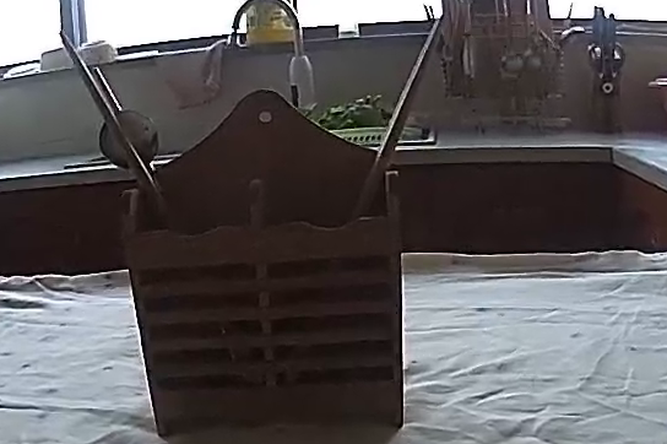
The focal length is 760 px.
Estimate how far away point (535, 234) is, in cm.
140.7
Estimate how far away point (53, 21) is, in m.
2.20
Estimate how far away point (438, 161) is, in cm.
140.1
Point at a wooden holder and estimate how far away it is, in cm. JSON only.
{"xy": [269, 297], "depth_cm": 40.0}
